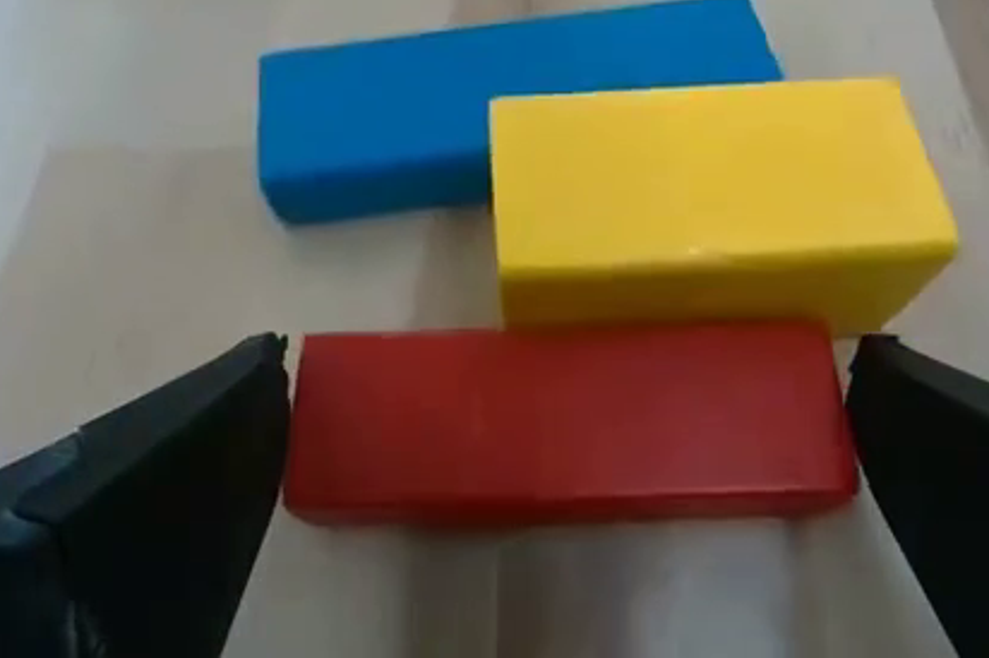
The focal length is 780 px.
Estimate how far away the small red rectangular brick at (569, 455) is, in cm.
10.6
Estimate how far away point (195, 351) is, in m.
0.126
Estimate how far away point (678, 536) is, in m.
0.110
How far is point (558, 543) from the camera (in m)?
0.110
